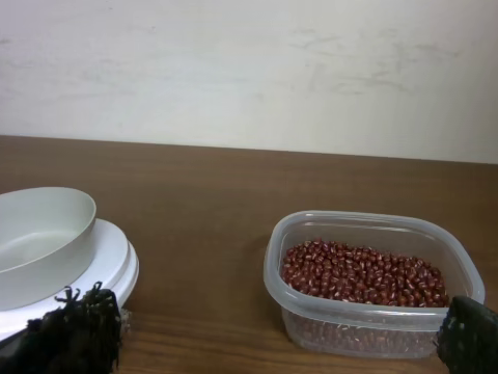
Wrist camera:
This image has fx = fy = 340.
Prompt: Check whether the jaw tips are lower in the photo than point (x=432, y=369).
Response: no

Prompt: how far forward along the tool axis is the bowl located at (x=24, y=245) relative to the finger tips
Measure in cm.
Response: 18.6 centimeters

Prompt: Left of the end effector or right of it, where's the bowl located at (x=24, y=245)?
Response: left

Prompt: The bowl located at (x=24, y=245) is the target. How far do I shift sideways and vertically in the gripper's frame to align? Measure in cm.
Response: 24.4 centimeters left, 10.8 centimeters down

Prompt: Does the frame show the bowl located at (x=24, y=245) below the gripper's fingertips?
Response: no

